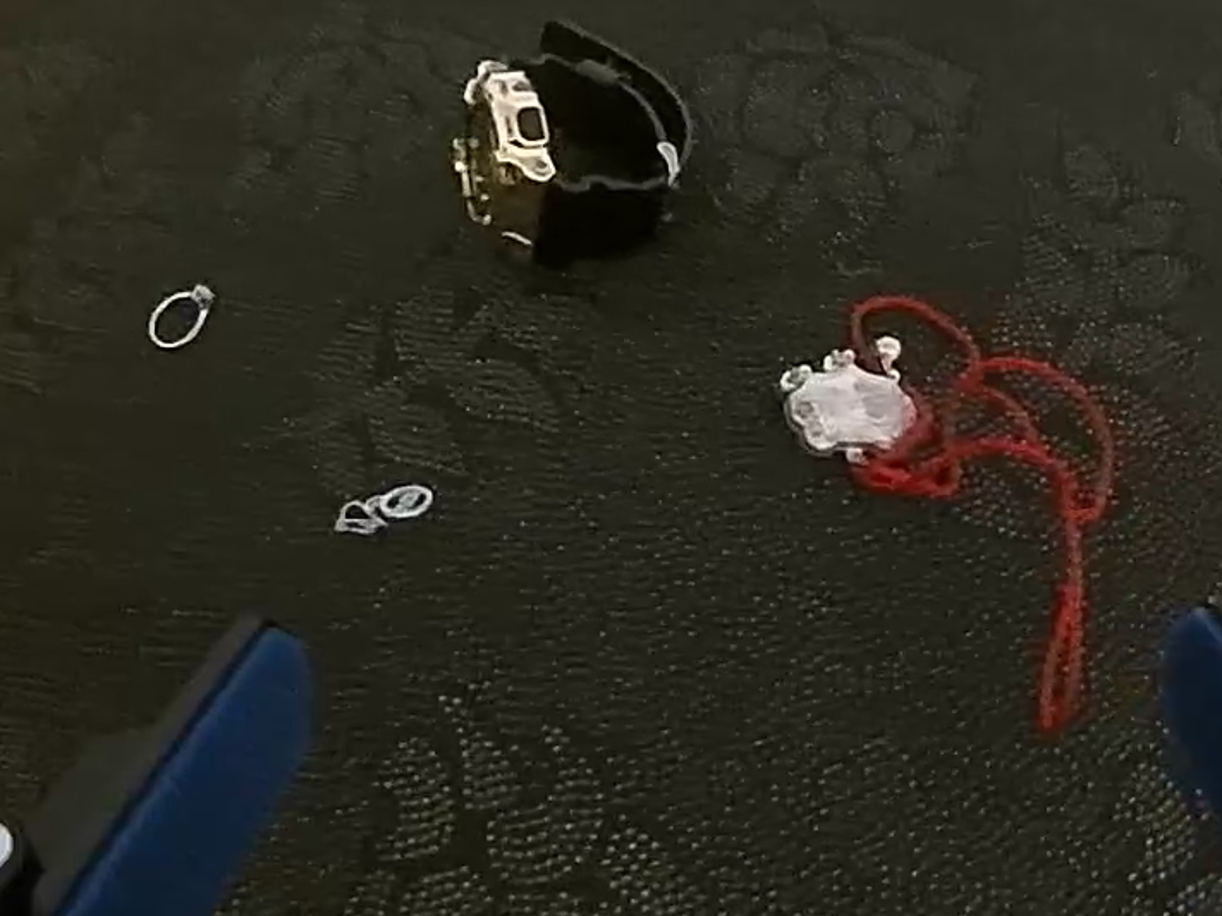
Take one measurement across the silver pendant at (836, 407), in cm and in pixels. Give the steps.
Actual size ≈ 3.0 cm
Endpoints: (789, 422), (903, 388)
Size in pixels = √((903 - 789)² + (422 - 388)²) = 119 px
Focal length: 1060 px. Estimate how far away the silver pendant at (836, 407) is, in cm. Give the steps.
Distance from the camera = focal length · actual size / size in pixels = 1060 · 3.0 / 119 = 26.7 cm
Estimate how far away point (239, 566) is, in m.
0.238
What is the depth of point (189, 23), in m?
0.364
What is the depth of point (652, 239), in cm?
30.0
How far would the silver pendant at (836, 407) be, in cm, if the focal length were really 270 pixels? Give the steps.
Distance from the camera = focal length · actual size / size in pixels = 270 · 3.0 / 119 = 6.8 cm
